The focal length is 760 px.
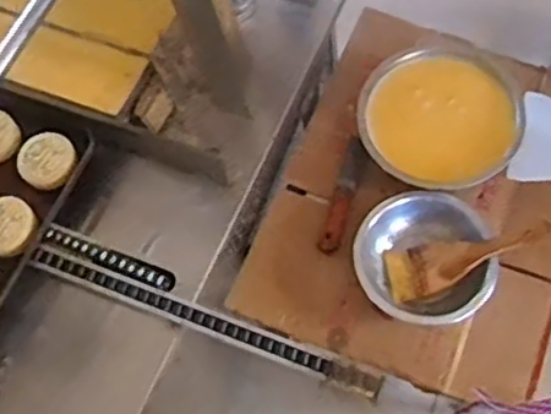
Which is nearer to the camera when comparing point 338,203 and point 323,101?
point 338,203

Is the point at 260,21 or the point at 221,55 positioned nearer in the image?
the point at 221,55

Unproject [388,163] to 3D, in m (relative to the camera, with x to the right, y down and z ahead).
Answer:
(0.154, -0.059, 1.019)

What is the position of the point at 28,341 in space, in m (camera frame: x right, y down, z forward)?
(-0.293, 0.160, 0.928)

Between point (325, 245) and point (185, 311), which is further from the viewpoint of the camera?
point (325, 245)

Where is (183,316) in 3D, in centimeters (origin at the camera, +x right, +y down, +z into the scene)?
(-10.9, 13.0, 90.9)

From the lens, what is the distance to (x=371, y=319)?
3.352 feet

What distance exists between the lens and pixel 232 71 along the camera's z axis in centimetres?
90.5

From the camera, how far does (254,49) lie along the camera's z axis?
109.7cm

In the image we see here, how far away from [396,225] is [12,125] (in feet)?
1.715

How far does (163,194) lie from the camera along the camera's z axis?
1.015 meters

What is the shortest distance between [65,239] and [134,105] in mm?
189

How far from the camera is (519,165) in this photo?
1087mm

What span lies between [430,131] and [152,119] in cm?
37.8

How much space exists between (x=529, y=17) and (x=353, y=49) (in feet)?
3.085

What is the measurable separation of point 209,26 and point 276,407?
2.881ft

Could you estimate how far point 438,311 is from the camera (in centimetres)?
100.6

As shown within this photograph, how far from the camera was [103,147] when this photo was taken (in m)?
1.020

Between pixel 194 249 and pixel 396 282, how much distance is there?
278 mm

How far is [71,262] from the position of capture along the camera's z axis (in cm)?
94.4

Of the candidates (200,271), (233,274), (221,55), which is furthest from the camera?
(233,274)

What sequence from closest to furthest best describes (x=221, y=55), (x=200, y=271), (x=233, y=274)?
(x=221, y=55), (x=200, y=271), (x=233, y=274)

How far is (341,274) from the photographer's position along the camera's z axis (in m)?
1.053
